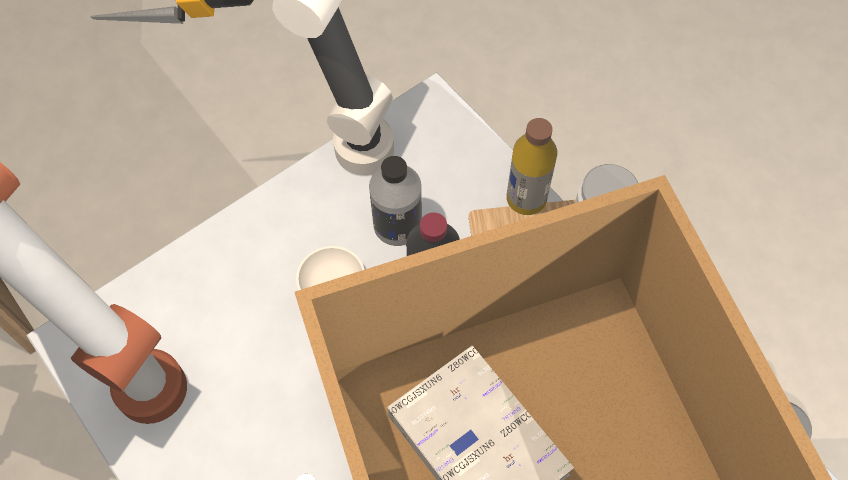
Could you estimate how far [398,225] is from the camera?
113.1 cm

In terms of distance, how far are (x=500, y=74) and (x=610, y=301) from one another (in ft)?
4.373

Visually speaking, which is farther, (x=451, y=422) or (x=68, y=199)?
(x=68, y=199)

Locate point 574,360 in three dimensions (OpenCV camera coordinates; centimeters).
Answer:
(17.9, 14.3, 110.3)

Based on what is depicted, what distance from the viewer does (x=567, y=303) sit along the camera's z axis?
1.137m

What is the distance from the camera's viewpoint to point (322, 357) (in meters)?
0.877

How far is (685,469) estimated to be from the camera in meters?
1.043

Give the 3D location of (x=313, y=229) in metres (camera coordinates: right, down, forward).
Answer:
(-0.142, -0.013, 1.191)

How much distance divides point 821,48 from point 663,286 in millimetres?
1670

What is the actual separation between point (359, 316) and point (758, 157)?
1.574 m

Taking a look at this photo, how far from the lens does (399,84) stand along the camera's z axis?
2.361 m

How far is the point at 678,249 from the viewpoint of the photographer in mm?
957

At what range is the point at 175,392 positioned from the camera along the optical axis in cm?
105.8

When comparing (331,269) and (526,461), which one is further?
(331,269)

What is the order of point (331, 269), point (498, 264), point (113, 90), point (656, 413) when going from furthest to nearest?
point (113, 90), point (331, 269), point (656, 413), point (498, 264)

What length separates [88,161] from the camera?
2260 millimetres

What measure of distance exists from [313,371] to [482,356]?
0.202 m
